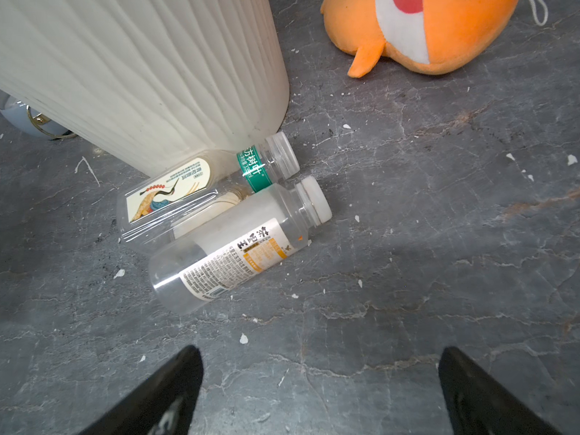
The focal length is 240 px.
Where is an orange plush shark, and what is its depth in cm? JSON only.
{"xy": [430, 33], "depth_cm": 21.3}
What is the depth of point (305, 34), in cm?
34.6
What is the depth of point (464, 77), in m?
0.270
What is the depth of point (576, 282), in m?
0.184
